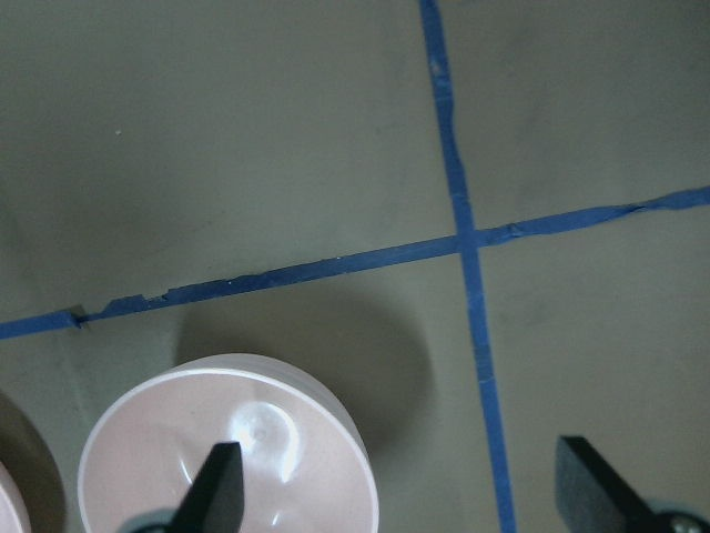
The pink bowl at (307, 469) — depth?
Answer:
310 mm
